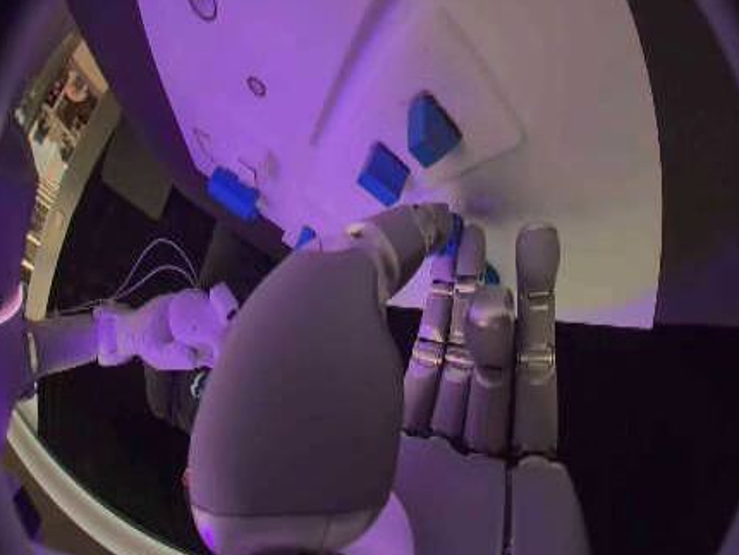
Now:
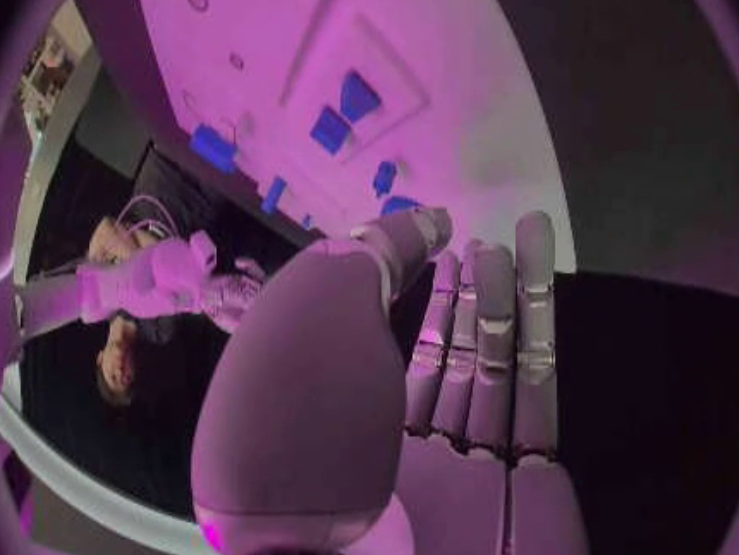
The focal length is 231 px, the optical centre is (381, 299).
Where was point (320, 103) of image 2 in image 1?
[370, 140]
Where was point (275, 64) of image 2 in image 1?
[309, 87]
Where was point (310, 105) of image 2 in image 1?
[356, 143]
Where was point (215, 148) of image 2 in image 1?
[235, 193]
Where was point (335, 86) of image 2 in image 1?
[398, 116]
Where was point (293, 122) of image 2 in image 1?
[328, 165]
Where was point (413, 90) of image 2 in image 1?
[509, 124]
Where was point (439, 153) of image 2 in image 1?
[523, 206]
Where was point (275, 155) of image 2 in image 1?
[305, 203]
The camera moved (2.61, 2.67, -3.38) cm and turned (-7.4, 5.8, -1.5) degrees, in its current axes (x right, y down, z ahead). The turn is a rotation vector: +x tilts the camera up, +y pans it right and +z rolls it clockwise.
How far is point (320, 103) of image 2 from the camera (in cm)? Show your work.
Match in image 1: (370, 140)
Lens distortion: too large to triangulate
Estimated depth ≈ 13.1 cm
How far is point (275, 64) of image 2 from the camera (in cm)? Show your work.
Match in image 1: (309, 87)
Lens distortion: too large to triangulate
Estimated depth ≈ 10.7 cm
